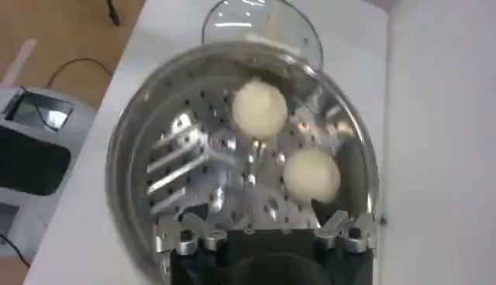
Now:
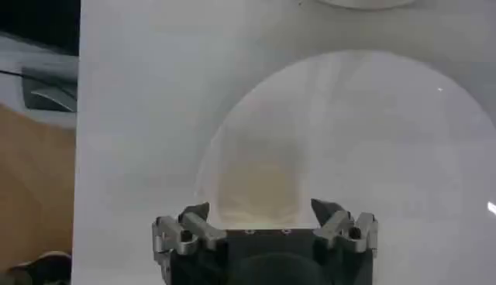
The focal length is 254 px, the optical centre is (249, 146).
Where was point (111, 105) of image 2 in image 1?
out of view
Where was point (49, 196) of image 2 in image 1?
out of view
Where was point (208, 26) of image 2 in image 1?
[122, 269]
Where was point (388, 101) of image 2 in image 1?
out of view
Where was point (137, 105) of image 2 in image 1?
out of view
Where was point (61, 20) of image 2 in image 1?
[24, 165]
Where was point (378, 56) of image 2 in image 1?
out of view
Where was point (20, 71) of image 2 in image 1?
out of view
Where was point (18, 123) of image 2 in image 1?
out of view
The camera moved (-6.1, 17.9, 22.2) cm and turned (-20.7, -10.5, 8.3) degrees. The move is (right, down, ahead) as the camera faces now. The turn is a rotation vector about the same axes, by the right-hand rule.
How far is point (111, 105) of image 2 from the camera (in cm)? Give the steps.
Match in image 1: out of view, so can't triangulate
Depth by eye: about 25.4 cm
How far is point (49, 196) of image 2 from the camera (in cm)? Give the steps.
Match in image 1: out of view, so can't triangulate
Depth by eye: about 101.3 cm
